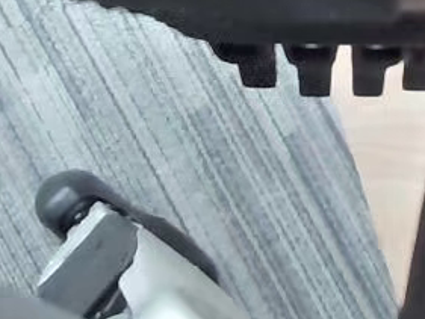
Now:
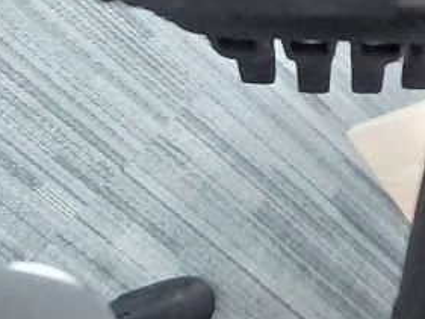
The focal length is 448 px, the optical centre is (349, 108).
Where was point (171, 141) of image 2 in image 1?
out of view
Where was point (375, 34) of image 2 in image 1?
on the gripper
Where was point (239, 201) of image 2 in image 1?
[172, 86]
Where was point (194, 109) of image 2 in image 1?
out of view
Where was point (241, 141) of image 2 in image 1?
hidden
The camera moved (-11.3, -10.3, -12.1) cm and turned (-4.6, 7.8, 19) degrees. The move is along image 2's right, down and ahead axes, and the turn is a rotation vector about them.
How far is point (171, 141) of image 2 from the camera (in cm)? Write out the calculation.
Same point in image 1: out of view, so can't triangulate
Estimated depth ≈ 53.5 cm
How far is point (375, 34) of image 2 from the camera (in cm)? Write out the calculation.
Same point in image 1: it moves with the camera, so can't triangulate
Estimated depth ≈ 7.9 cm
